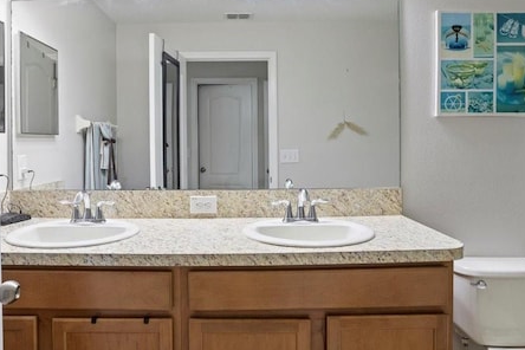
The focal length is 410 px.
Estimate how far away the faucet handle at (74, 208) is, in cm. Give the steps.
Edges: (78, 191), (77, 222)
True size ≈ 14.1 cm
Size in the image = √((78 − 77)² + (222 − 191)²) = 31 px
Distance from the camera = focal length × true size ÷ size in the image = 410 × 14.1 ÷ 31 = 186.5 cm
